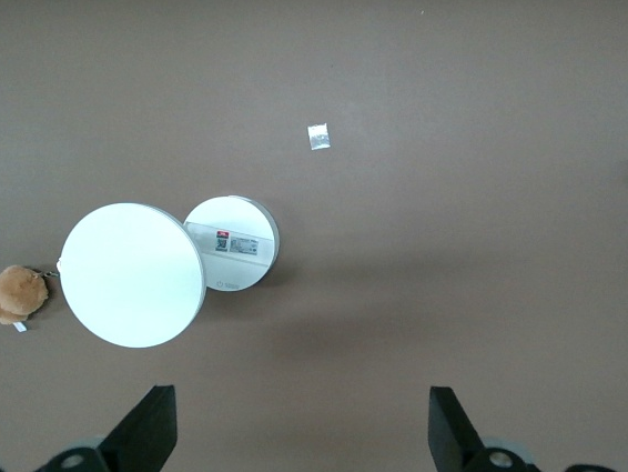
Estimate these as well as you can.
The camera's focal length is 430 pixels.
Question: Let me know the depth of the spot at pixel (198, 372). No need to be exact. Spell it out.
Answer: fifty-nine centimetres

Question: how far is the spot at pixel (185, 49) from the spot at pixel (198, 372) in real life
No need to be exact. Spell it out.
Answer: forty-two centimetres

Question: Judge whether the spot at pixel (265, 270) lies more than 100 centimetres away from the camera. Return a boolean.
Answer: false

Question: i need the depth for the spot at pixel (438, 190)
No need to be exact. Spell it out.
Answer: fifty-four centimetres

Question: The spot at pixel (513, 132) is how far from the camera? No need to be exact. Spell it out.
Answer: fifty-two centimetres

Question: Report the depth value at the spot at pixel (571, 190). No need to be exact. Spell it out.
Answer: fifty-three centimetres

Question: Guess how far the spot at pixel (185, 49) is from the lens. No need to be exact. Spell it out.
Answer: fifty-three centimetres

